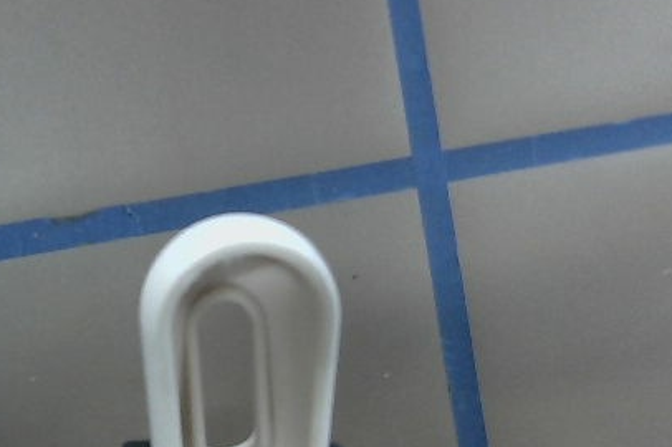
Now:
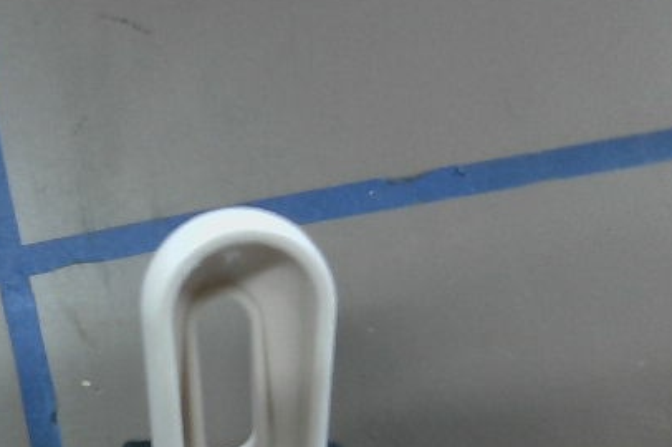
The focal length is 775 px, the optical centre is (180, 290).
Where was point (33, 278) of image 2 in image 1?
out of view
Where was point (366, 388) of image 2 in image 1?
[29, 439]
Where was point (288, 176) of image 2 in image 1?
out of view
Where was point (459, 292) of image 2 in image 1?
[126, 338]
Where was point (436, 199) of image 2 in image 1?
[103, 240]
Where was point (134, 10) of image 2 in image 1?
out of view
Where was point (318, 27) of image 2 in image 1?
out of view
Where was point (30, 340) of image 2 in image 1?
out of view
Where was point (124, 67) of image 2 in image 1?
out of view
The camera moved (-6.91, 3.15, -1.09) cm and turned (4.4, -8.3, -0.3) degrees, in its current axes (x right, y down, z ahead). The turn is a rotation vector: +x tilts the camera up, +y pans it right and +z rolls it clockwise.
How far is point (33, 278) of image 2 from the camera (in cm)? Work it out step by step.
Same point in image 1: out of view, so can't triangulate
Depth ≈ 24.6 cm
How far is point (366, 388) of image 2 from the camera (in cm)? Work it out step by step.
Same point in image 1: (29, 439)
Lens distortion: small
Without the rotation = (29, 439) rotated by (-4.4, 8.3, 0.3) degrees = (141, 498)
Parallax in x = 141 − 366 = -225 px
Pixels from centre = 141 − 180 = -39 px
Depth = (focal length × move right − pixels from centre × move ahead) / parallax = (775 × (-6.91) − (-39) × (-1.09)) / (-225) = (-5355.25 − 42.51) / (-225) = -5397.76 / (-225) = 24.0 cm
